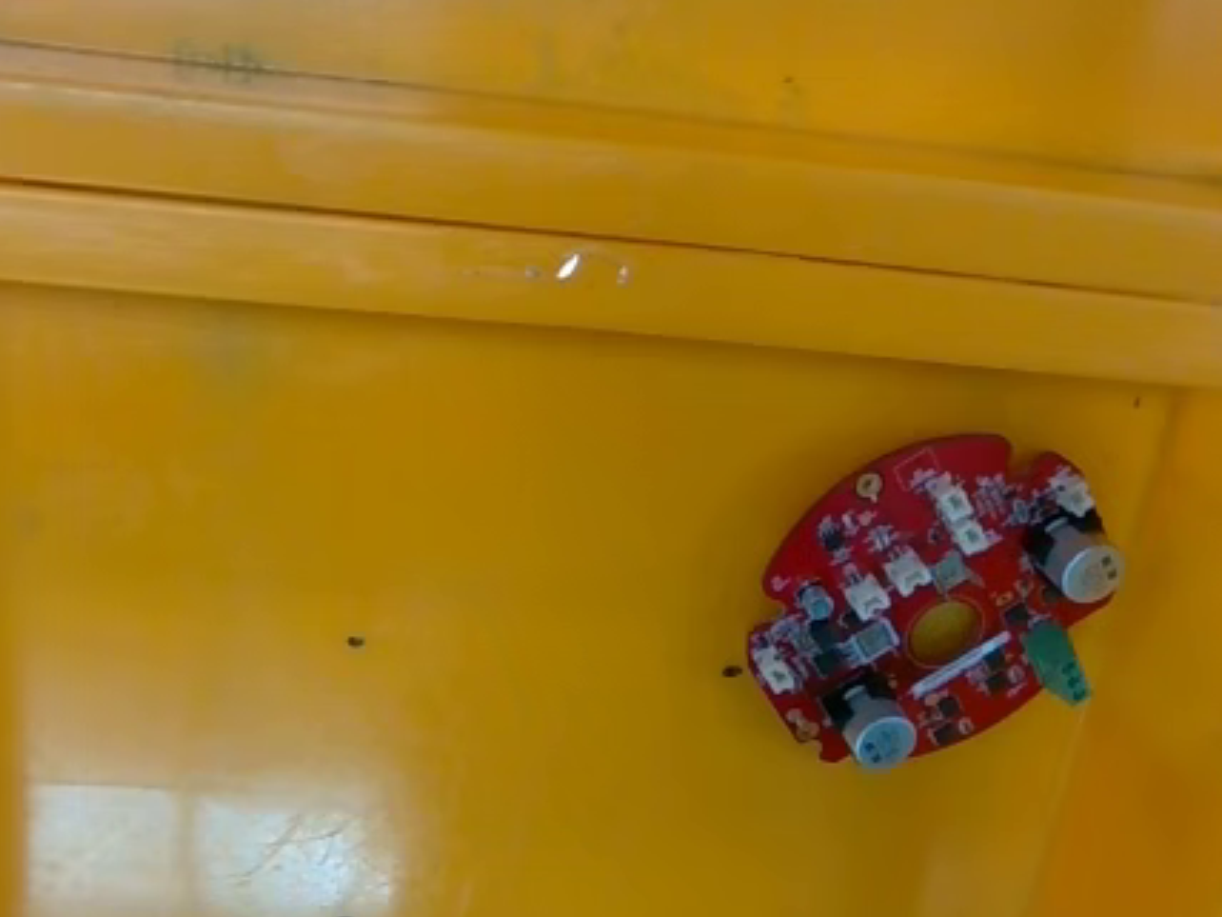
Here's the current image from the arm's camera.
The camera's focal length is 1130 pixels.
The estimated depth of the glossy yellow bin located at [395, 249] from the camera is 0.182 metres.
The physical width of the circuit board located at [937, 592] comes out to 0.088 metres.
